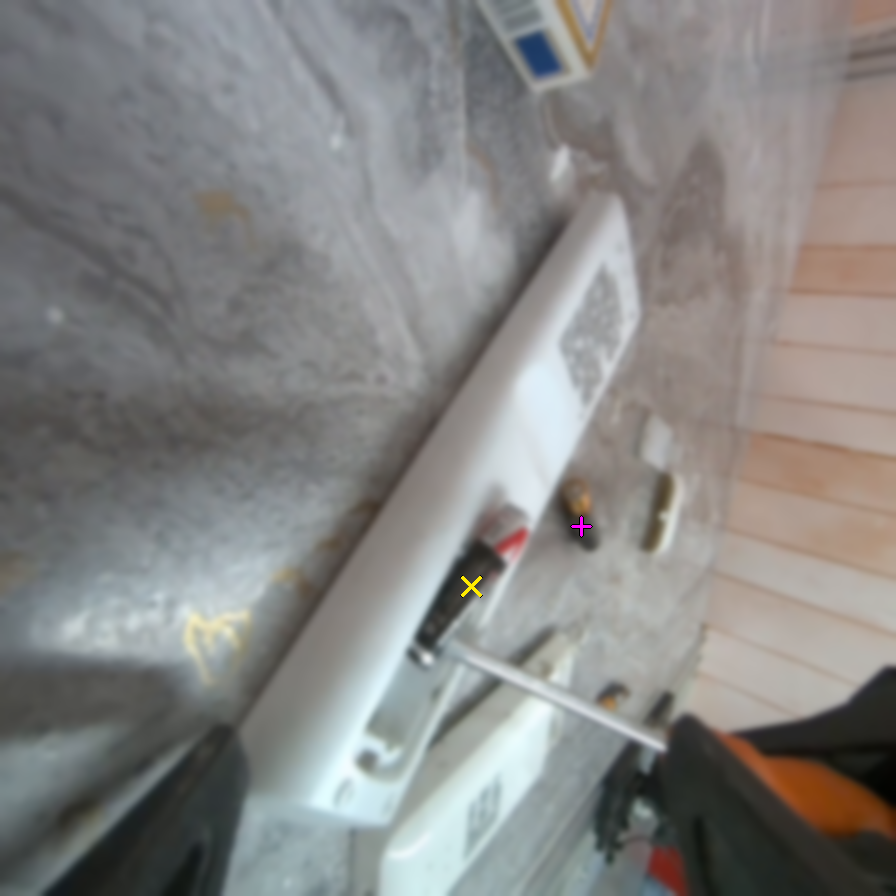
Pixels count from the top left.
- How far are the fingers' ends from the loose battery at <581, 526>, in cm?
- 14.4 centimetres
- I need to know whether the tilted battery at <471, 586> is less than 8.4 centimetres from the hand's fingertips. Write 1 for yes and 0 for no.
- 1
